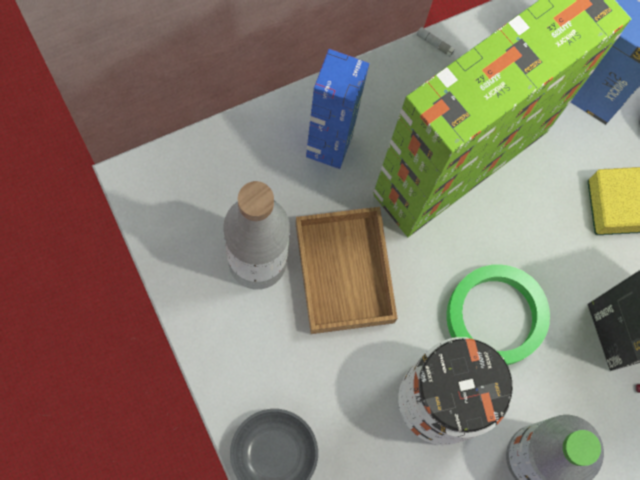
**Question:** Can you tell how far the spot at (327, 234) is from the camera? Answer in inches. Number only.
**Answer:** 44.7

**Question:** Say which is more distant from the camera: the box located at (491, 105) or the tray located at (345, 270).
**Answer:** tray

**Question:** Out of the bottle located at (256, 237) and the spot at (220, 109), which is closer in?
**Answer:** bottle located at (256, 237)

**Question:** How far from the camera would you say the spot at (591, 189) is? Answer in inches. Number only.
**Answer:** 45.4

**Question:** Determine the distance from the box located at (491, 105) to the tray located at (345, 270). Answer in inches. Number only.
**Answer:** 12.0

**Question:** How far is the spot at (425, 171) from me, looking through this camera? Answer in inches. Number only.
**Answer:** 37.6

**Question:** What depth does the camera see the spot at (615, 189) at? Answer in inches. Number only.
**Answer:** 44.3

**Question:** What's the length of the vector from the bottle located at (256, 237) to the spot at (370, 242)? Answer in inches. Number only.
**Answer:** 8.2

